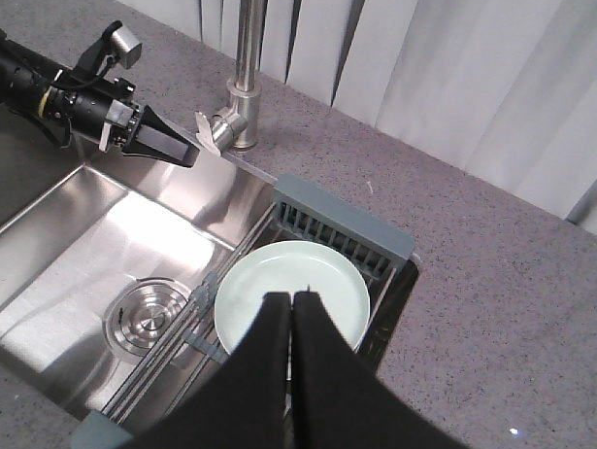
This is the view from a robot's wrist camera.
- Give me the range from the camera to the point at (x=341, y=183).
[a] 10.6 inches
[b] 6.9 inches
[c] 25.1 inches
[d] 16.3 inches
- [c]
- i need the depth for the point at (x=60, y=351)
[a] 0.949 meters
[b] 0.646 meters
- [b]
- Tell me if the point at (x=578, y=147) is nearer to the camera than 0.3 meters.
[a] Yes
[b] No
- [b]
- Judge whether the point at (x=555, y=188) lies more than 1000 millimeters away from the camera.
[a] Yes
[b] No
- [b]
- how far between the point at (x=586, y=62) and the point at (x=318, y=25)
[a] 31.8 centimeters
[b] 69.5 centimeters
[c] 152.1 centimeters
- [a]
